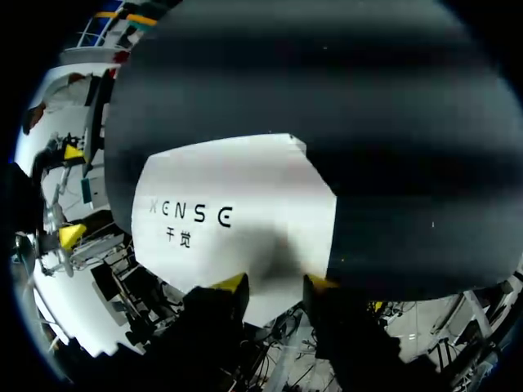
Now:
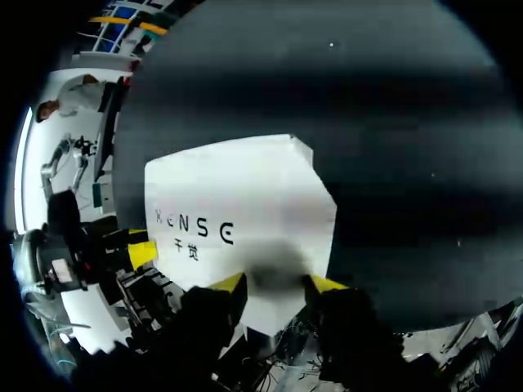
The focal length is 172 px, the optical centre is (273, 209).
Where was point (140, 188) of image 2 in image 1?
[137, 179]
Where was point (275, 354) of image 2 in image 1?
[271, 334]
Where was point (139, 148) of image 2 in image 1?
[133, 140]
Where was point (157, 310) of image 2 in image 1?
[153, 301]
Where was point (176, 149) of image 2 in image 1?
[175, 140]
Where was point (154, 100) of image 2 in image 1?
[147, 93]
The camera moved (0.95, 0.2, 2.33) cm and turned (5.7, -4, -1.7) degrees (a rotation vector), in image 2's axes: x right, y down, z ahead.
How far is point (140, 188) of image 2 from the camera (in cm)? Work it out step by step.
In image 1: (137, 179)
Lens distortion: too large to triangulate
Depth by eye ≈ 27.6 cm
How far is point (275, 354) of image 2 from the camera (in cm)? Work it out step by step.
In image 1: (271, 334)
Lens distortion: too large to triangulate
Depth by eye ≈ 79.1 cm
